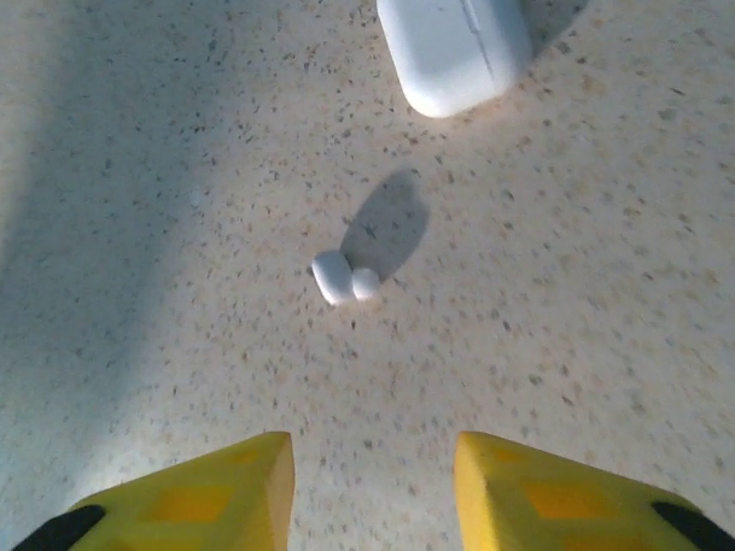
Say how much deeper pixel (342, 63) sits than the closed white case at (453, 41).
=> 4.0 cm
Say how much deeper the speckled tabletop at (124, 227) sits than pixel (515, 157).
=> 7.8 cm
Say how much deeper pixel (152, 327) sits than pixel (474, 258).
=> 6.5 cm
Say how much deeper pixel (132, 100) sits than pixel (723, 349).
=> 10.0 cm
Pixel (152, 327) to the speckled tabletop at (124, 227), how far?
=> 5.5 cm
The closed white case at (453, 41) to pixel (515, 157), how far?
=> 4.4 cm
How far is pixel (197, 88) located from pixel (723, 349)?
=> 23.4 cm
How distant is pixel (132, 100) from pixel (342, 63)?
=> 12.1 cm
